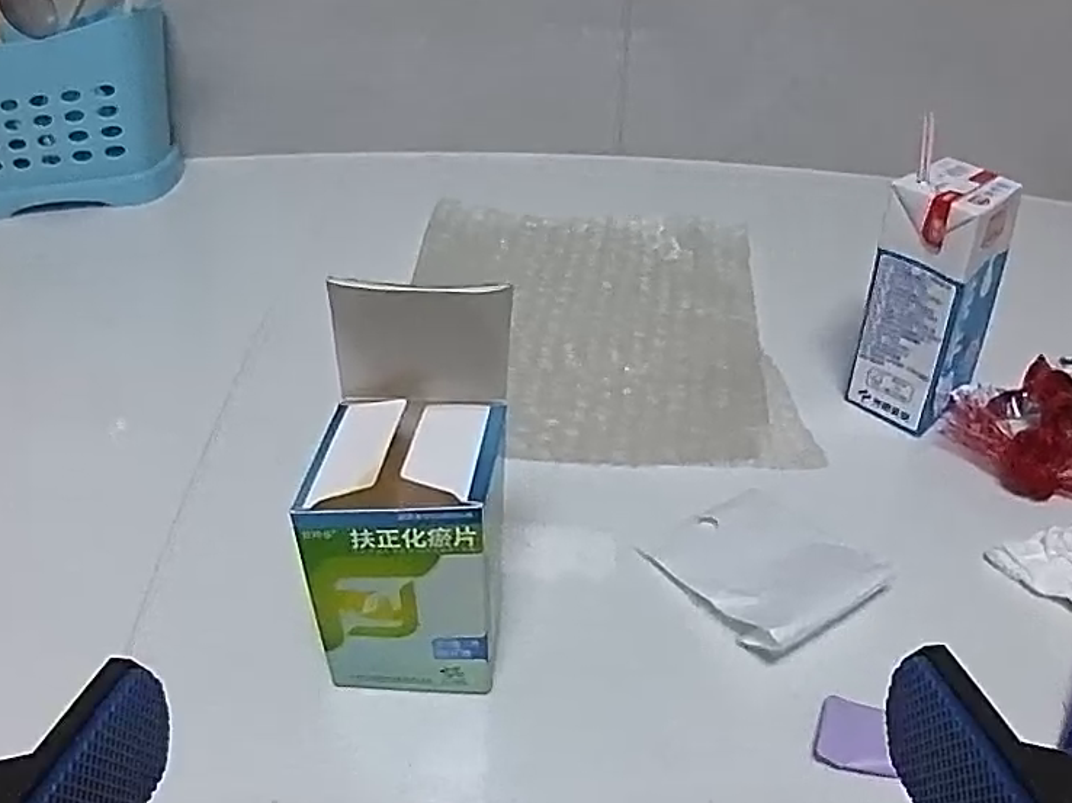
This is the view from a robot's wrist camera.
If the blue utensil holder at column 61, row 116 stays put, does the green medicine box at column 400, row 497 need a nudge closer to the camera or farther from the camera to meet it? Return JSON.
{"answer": "farther"}
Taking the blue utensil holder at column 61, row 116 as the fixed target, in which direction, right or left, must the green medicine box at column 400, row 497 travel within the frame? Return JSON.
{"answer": "left"}
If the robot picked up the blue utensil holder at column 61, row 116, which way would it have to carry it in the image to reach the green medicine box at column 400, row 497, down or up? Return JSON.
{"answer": "down"}
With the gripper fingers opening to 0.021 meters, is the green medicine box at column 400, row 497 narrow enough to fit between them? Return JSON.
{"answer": false}
